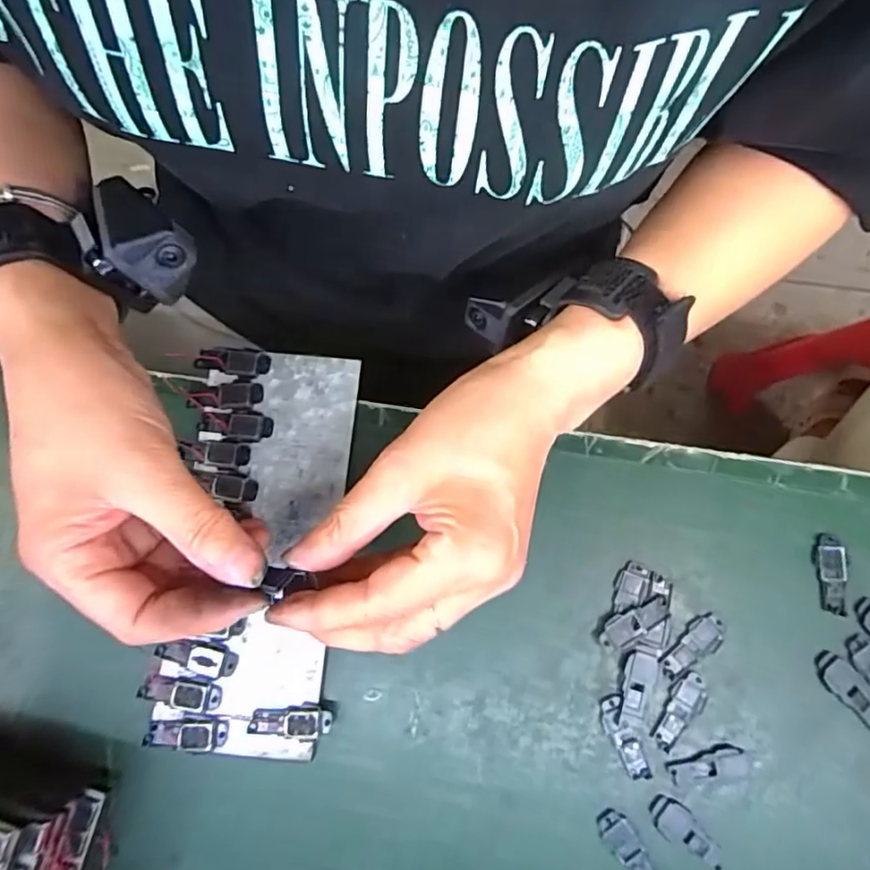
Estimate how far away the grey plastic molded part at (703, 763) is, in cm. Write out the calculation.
Edges: (670, 775), (749, 756)
True span ≈ 4.0 cm
Apparent span = √((749 - 670)² + (775 - 756)²) = 81 px
Focal length ≈ 590 px
Distance = focal length × true span / apparent span = 590 × 4.0 / 81 = 29.1 cm
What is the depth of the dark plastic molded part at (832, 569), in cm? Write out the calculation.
Edges: (831, 534), (827, 611)
True span ≈ 4.0 cm
Apparent span = √((831 - 827)² + (611 - 534)²) = 77 px
Distance = focal length × true span / apparent span = 590 × 4.0 / 77 = 30.6 cm
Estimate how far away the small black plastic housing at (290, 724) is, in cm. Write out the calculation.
Edges: (248, 722), (332, 722)
True span ≈ 4.1 cm
Apparent span = 332 - 248 = 84 px
Distance = focal length × true span / apparent span = 590 × 4.1 / 84 = 28.8 cm
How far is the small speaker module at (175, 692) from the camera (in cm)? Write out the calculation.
Edges: (140, 687), (221, 701)
True span ≈ 4.0 cm
Apparent span = √((221 - 140)² + (701 - 687)²) = 82 px
Distance = focal length × true span / apparent span = 590 × 4.0 / 82 = 28.8 cm
